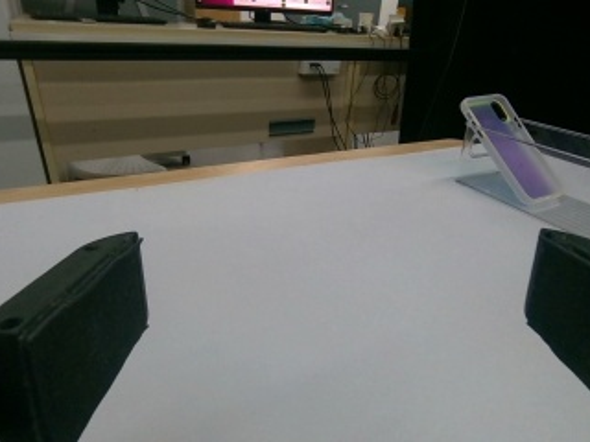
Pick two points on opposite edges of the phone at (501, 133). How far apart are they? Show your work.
Real span ≈ 14.9 cm
Opposite edges: (478, 97), (544, 201)
Span in the image = √((544 - 478)² + (201 - 97)²) = 123 px
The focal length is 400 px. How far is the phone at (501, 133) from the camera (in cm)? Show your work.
Distance = focal length · real span / span in the image = 400 · 14.9 / 123 = 48.5 cm
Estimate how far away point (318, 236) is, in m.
0.356
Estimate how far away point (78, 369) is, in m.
0.067
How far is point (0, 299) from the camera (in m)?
0.257
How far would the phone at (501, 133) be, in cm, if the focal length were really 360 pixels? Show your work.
Distance = focal length · real span / span in the image = 360 · 14.9 / 123 = 43.6 cm
